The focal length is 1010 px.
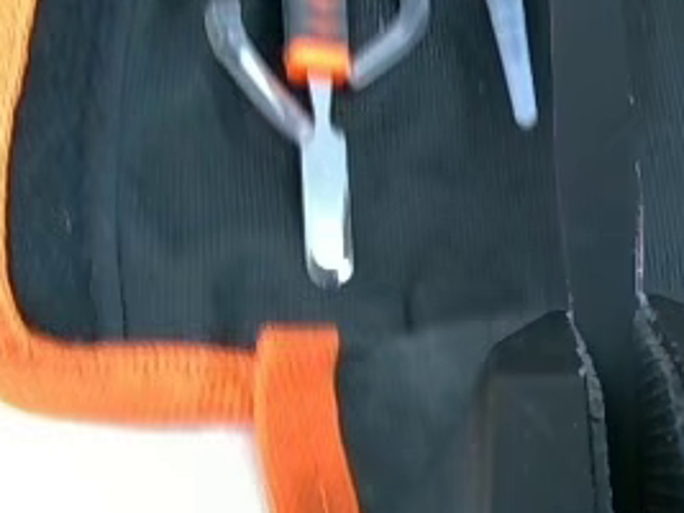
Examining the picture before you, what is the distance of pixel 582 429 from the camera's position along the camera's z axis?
6.9cm

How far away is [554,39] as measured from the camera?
107mm

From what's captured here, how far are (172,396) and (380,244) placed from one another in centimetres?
3.5

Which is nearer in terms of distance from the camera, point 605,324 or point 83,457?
point 605,324

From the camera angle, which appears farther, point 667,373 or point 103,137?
point 103,137

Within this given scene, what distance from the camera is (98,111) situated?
15.1 centimetres

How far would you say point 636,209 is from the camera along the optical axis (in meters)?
0.098

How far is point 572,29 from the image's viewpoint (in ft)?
0.353

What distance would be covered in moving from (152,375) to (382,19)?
0.221 ft

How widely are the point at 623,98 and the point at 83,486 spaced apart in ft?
0.266

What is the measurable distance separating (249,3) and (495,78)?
0.040 m

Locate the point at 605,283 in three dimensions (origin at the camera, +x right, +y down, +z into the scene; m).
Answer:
(0.025, 0.003, 0.095)

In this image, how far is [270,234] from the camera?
147 millimetres

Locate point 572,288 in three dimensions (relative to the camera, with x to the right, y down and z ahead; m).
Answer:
(0.022, 0.003, 0.095)

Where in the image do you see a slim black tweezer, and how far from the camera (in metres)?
(587, 60), 0.105 metres

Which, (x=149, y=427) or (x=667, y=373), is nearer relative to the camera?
(x=667, y=373)

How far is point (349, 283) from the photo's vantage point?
0.470 feet

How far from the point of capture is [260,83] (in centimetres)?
15.4
